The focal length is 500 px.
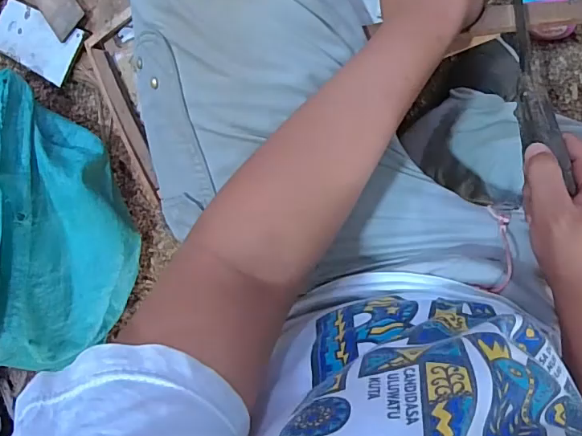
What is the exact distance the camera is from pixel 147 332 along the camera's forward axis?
22.5 cm

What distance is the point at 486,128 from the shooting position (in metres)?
0.557

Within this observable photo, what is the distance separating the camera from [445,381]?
8.58 inches

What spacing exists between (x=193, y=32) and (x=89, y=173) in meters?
0.423

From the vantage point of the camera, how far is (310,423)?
0.644 ft

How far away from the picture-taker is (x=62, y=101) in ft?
2.506

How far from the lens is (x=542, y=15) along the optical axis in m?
0.369

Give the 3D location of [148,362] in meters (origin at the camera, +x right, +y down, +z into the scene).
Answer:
(-0.065, 0.058, 0.202)

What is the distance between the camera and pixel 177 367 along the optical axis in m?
0.204

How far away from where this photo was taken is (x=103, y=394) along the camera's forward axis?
187 millimetres

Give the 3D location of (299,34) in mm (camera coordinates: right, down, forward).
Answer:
(-1, -136, 357)

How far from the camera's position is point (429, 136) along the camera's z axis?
589mm

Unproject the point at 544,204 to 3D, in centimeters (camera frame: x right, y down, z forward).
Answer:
(16.7, -1.0, 29.7)
